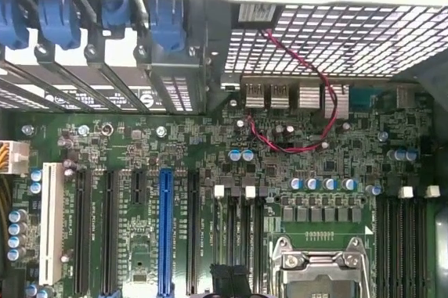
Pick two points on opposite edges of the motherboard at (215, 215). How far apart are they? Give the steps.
Actual size ≈ 27.0 cm
Endpoints: (18, 229), (380, 204)
Size in pixels = sqrt((380 - 18)^2 + (229 - 204)^2) = 363 px
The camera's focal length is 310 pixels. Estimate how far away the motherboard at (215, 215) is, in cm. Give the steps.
Depth = focal length * actual size / size in pixels = 310 * 27.0 / 363 = 23.1 cm
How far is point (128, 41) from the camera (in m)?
0.13
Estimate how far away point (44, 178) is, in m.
0.22
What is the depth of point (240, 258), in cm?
22.9
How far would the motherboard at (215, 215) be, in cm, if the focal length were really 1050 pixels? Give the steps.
Depth = focal length * actual size / size in pixels = 1050 * 27.0 / 363 = 78.1 cm
